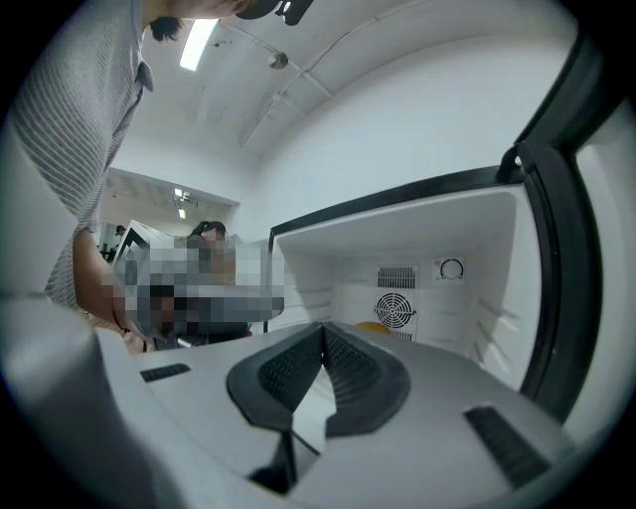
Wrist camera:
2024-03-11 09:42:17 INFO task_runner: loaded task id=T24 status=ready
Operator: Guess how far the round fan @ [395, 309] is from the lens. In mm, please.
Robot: 313
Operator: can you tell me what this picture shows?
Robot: a wide-angle view from a gripper in a white room, with an open fridge-like compartment on the right and a person in a striped shirt on the left, partly behind a pixelated patch.
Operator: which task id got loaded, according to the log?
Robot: T24
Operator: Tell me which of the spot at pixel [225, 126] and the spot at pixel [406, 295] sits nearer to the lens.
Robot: spot at pixel [406, 295]
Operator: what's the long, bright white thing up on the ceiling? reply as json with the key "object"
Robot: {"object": "ceiling light"}
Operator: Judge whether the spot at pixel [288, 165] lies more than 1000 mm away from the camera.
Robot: Yes.
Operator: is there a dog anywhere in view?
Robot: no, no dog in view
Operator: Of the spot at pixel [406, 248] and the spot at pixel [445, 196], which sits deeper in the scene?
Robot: spot at pixel [406, 248]
